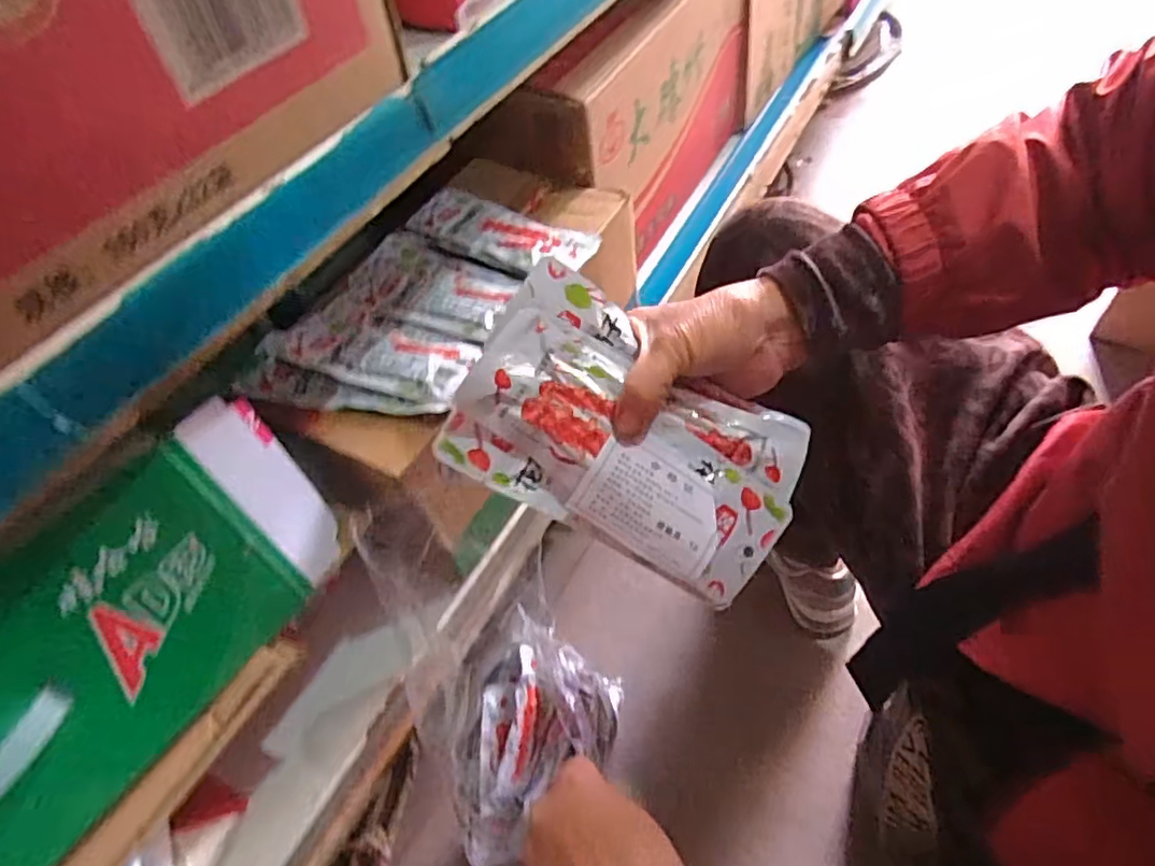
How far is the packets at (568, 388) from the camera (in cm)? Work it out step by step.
Edges: (482, 346), (791, 520)
Real size ≈ 18.4 cm
Size in the image = √((791 − 482)² + (520 − 346)²) = 355 px
Focal length ≈ 670 px
Distance from the camera = focal length × real size ÷ size in the image = 670 × 18.4 ÷ 355 = 34.7 cm
